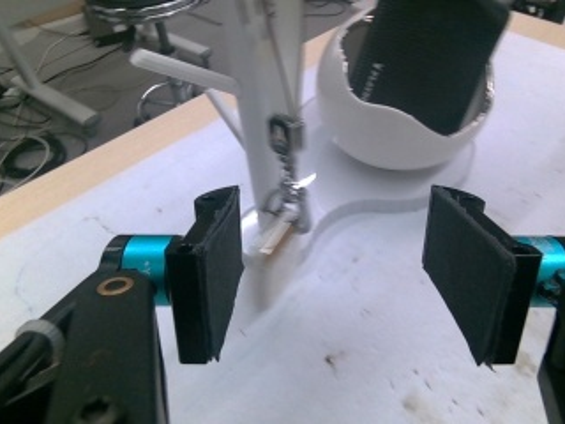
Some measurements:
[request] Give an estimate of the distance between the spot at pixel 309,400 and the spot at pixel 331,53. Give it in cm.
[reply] 22.6 centimetres.
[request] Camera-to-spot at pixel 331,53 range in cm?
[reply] 27.0 centimetres.
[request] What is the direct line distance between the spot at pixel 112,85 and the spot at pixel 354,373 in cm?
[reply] 171.7 centimetres.
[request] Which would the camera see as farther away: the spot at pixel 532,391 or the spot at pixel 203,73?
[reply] The spot at pixel 532,391.
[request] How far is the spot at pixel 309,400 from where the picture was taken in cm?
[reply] 21.8 centimetres.
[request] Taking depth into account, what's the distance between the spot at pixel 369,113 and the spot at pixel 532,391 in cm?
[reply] 19.3 centimetres.
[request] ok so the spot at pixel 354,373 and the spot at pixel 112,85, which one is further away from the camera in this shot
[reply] The spot at pixel 112,85.
